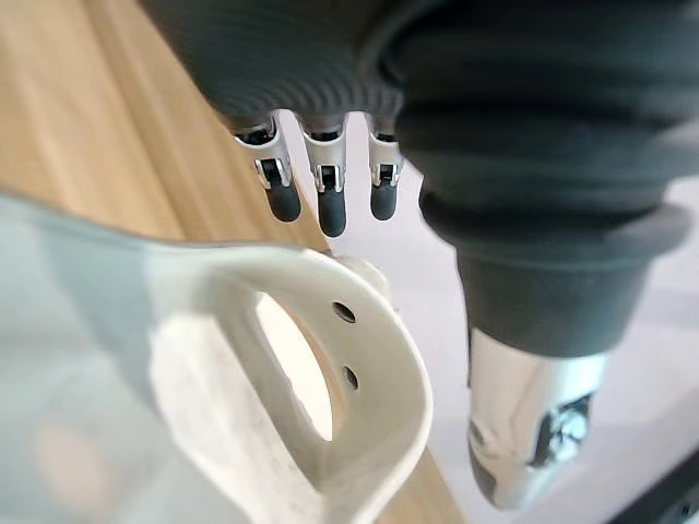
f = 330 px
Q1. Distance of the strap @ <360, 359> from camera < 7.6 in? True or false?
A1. True

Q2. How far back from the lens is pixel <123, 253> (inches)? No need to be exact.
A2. About 4 in from the camera.

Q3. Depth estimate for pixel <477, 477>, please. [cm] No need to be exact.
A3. About 10 cm.

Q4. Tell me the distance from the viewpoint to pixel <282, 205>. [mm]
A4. Pixel <282, 205> sits about 159 mm away.

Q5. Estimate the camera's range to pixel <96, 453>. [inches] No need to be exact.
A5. The camera is 2 in from pixel <96, 453>.

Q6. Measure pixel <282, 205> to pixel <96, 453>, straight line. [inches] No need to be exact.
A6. Roughly 5 in in a straight line.

